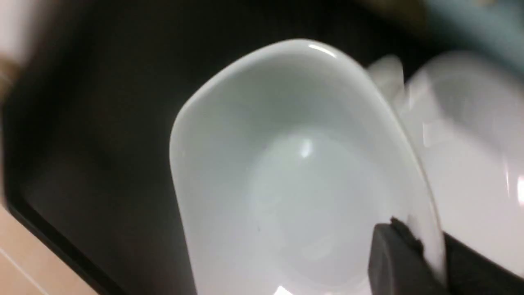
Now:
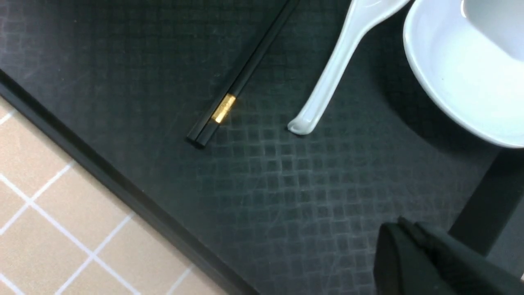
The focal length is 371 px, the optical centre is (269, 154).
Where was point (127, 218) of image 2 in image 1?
out of view
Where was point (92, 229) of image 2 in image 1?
out of view
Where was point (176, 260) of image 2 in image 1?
out of view
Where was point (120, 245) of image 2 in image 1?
out of view
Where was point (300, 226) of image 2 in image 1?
out of view
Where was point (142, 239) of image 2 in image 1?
out of view
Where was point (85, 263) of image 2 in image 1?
out of view
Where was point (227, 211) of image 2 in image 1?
out of view
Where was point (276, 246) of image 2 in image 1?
out of view
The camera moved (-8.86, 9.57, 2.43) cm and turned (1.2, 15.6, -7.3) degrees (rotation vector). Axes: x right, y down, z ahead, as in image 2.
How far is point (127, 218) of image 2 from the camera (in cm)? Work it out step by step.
Same point in image 1: out of view, so can't triangulate
Depth: about 22.1 cm
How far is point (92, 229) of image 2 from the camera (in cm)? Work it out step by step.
Same point in image 1: out of view, so can't triangulate
Depth: about 21.6 cm
